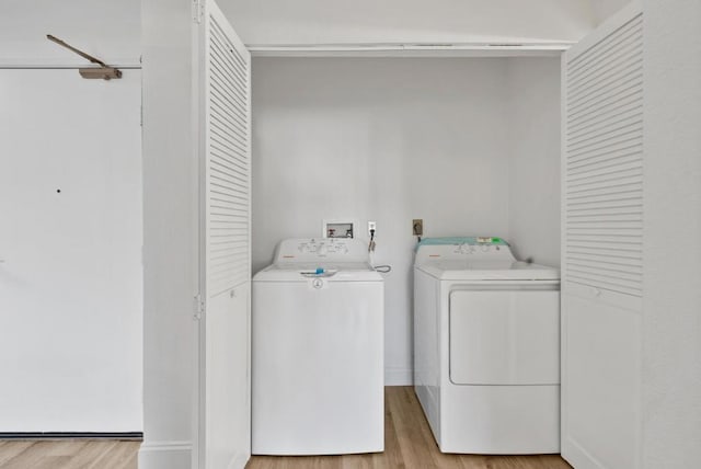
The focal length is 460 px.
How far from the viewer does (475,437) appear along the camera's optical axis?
220 cm

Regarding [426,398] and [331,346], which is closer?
[331,346]

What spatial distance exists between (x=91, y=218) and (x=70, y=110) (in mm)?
604

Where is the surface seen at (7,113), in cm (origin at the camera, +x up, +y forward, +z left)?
(67, 252, 189)

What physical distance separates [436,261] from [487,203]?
0.61 meters

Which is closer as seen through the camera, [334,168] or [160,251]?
[160,251]

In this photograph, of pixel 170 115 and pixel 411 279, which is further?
pixel 411 279

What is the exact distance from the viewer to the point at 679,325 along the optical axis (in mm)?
518

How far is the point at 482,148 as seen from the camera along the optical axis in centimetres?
318

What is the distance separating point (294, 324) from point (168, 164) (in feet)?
3.07

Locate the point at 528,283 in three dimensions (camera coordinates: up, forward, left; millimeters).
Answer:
(-236, 2225, -862)

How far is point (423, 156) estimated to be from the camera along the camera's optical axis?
3.18m

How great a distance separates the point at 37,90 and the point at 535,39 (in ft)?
8.57

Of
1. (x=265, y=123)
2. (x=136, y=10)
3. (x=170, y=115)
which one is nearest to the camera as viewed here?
(x=170, y=115)

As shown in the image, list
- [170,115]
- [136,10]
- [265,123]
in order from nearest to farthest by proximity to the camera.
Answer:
[170,115] → [136,10] → [265,123]

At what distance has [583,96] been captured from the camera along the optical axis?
202 centimetres

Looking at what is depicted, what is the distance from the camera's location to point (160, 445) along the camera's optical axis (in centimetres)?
206

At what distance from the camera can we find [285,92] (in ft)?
10.3

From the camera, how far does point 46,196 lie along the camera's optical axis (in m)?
2.54

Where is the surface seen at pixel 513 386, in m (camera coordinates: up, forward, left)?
(-0.72, 2.19, -0.78)

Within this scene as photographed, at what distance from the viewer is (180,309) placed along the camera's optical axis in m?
2.07

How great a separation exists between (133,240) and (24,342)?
2.71ft

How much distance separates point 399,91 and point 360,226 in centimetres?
97
